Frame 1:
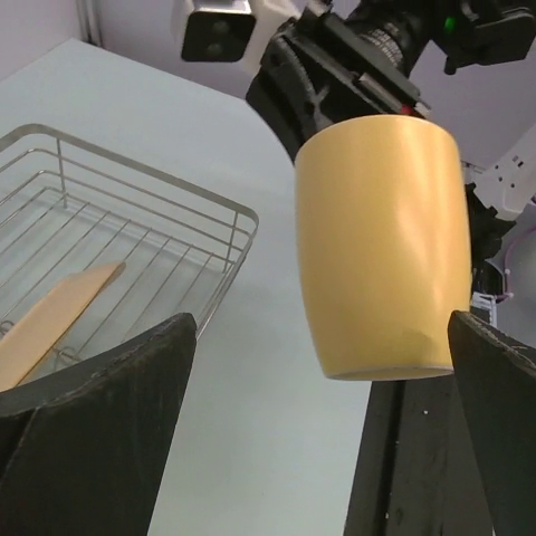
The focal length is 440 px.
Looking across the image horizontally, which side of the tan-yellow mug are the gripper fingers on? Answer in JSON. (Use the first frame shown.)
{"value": "left"}

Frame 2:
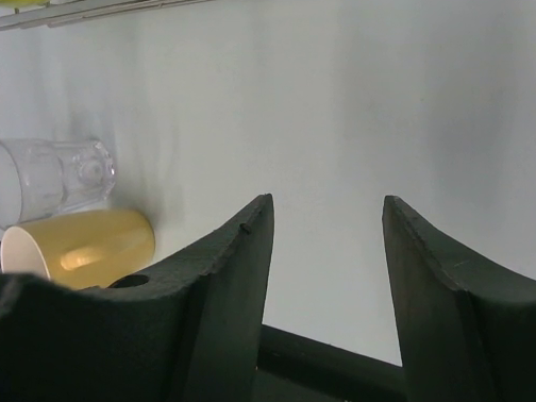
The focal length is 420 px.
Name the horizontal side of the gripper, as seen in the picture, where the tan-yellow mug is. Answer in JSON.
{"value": "left"}

